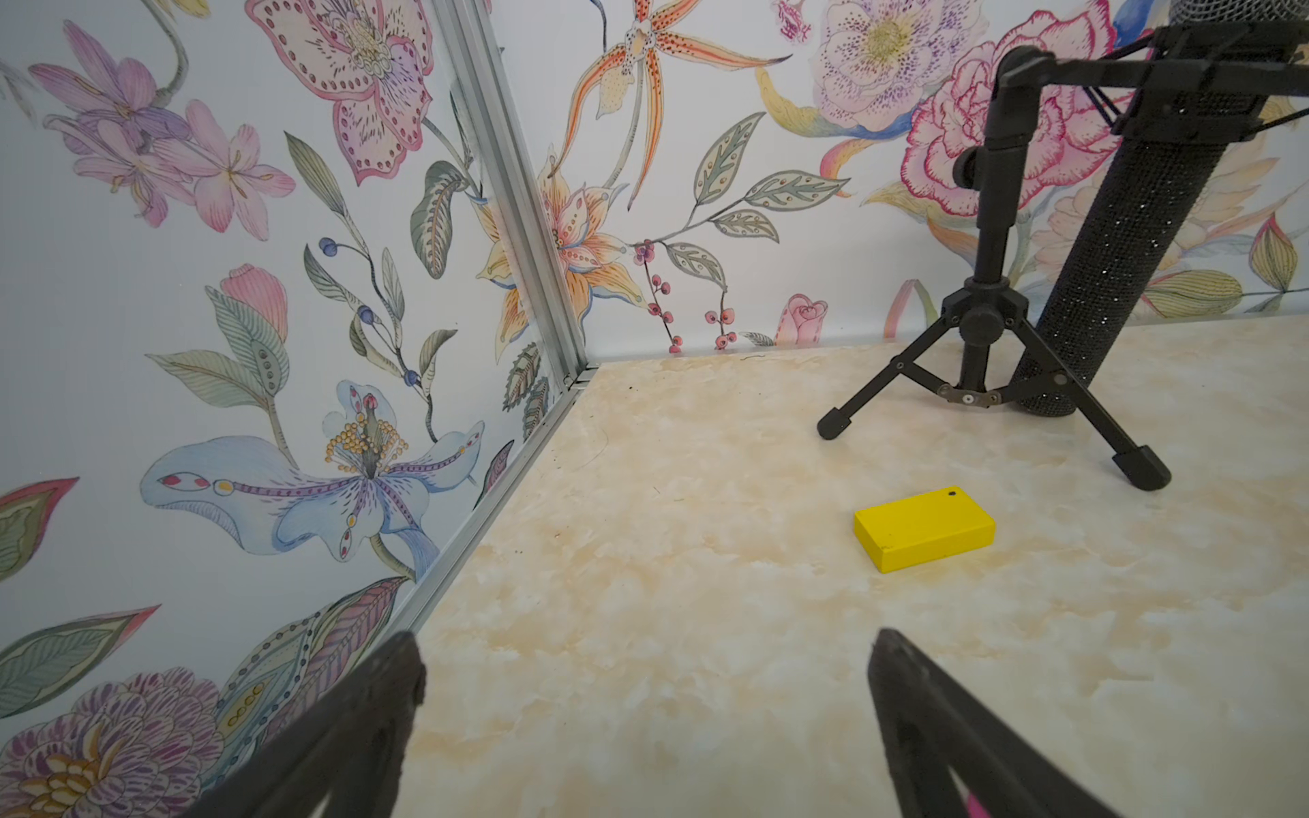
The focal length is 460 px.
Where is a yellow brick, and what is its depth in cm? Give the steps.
Location: (926, 527)
Edge pixels: (861, 544), (985, 512)
Apparent span = sqrt((985 - 861)^2 + (544 - 512)^2) = 128 px
Real span ≈ 6.6 cm
Depth = focal length * real span / apparent span = 460 * 6.6 / 128 = 23.7 cm
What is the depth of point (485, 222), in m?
0.48
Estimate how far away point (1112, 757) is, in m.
0.17
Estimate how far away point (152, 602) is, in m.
0.23
